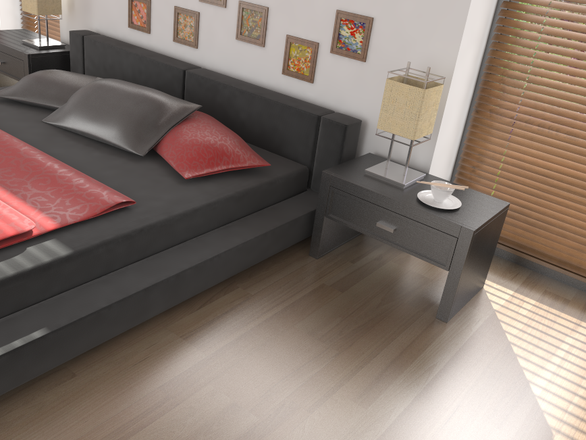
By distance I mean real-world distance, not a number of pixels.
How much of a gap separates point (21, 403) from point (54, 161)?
1.09m

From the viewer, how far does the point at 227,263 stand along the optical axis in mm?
2365

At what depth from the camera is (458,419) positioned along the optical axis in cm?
194

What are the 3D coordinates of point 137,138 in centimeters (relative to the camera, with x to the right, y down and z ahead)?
(-71, -37, 274)

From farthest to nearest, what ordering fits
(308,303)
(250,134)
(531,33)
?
(250,134) > (531,33) > (308,303)

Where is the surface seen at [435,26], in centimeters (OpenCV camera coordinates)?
(61, -83, 256)

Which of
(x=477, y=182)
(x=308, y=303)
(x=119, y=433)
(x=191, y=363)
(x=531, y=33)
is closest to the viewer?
(x=119, y=433)

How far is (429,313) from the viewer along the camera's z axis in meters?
2.47

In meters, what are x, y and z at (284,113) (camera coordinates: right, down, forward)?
(-0.04, -0.52, 2.95)

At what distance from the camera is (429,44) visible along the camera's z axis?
2.60m

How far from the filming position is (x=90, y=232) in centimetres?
209

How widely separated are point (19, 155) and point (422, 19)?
181cm

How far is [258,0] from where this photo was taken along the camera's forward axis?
3.09 m

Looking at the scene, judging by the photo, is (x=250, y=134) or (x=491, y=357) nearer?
(x=491, y=357)

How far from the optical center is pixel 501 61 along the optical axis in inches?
107

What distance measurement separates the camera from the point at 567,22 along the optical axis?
2.51 metres

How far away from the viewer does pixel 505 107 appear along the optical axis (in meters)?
2.74

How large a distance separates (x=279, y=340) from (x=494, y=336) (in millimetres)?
871

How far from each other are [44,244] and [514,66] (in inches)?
82.1

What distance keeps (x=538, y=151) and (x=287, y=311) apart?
1357 mm

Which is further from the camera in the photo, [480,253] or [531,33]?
[531,33]

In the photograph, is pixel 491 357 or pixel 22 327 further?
pixel 491 357

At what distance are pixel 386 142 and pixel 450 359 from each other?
111 cm
